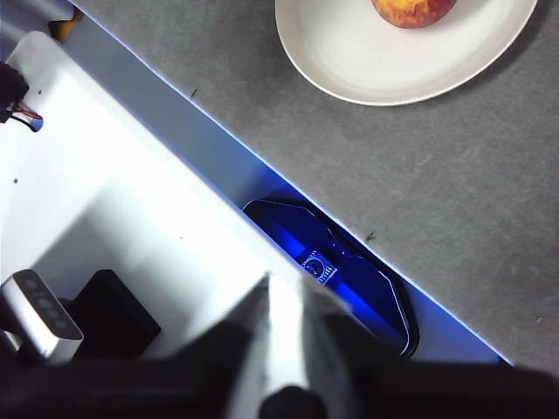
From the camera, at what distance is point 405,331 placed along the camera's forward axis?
2.831ft

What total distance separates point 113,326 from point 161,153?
171 millimetres

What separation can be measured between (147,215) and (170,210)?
0.028 meters

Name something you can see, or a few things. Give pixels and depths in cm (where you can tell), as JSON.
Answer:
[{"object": "plate", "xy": [383, 61], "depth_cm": 32.5}, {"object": "apple", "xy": [410, 11]}]

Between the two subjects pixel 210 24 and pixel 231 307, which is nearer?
pixel 231 307

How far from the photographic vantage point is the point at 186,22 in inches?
15.68

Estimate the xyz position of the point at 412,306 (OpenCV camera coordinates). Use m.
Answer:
(0.306, 0.240, 0.958)

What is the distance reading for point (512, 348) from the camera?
0.901 ft

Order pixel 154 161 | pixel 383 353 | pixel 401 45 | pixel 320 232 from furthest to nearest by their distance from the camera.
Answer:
pixel 320 232 > pixel 154 161 > pixel 401 45 > pixel 383 353

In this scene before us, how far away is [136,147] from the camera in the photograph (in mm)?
398

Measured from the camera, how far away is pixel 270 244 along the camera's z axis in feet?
1.108

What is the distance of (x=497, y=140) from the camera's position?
0.293m

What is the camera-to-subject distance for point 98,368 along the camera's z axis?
5.6 centimetres

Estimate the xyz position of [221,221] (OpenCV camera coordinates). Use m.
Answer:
(-0.059, 0.012, 0.354)

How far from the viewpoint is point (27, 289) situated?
310 mm

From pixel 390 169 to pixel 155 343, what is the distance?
264 mm

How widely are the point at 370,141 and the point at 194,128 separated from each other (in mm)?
1038

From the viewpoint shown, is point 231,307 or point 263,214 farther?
point 263,214
